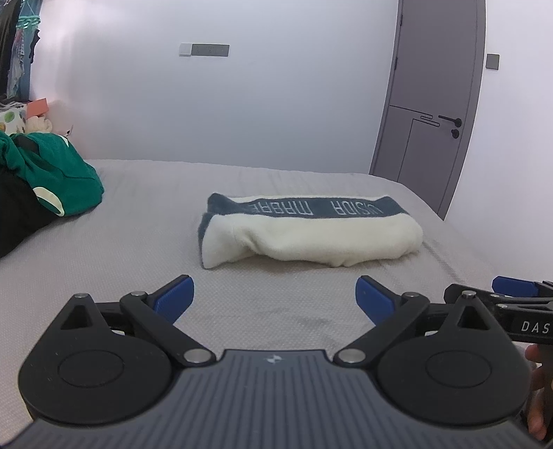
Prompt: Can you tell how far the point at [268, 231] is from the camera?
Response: 0.52 m

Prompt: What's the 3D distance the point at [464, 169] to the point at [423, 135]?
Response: 0.42 m

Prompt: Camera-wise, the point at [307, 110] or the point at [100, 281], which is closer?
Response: the point at [100, 281]

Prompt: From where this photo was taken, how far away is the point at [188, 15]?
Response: 1.32 m

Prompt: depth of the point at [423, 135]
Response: 1.41 m

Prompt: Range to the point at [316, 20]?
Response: 1.44 m

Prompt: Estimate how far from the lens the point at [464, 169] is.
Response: 1.11 m

